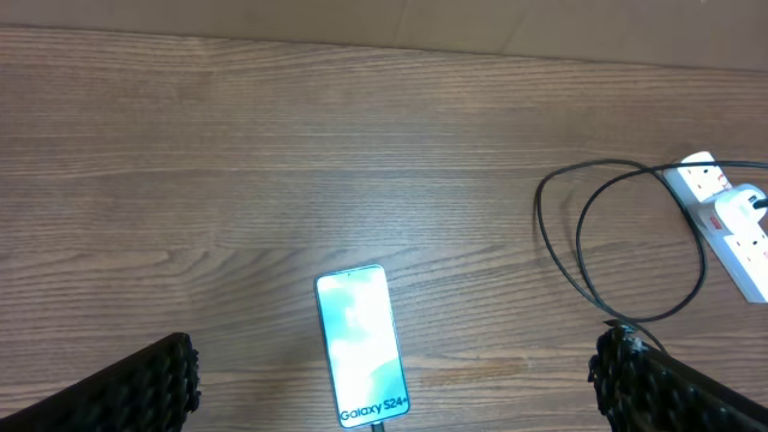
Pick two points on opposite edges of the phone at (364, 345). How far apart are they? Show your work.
Actual size: about 7.5 cm
Opposite edges: (326, 353), (396, 339)
Size in the image = sqrt((396 - 326)^2 + (353 - 339)^2) = 71 px
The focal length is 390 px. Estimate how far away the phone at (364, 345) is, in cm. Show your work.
Depth = focal length * actual size / size in the image = 390 * 7.5 / 71 = 41.2 cm
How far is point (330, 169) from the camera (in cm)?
45.4
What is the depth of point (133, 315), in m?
0.39
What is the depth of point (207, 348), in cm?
39.6
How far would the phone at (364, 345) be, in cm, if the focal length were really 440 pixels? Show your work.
Depth = focal length * actual size / size in the image = 440 * 7.5 / 71 = 46.5 cm
